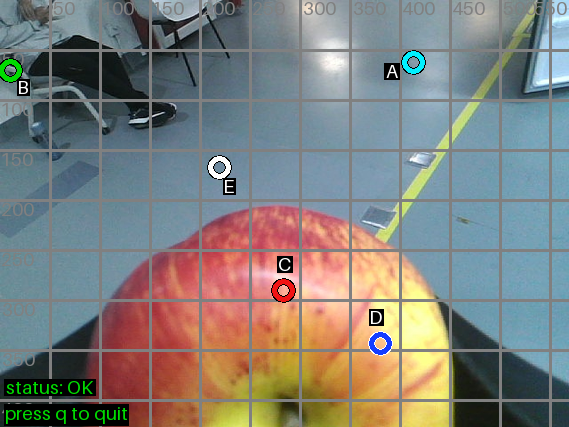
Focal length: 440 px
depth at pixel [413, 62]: 2.85 meters
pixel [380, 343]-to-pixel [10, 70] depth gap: 2.54 meters
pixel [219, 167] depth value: 2.34 meters
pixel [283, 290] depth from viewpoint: 0.08 meters
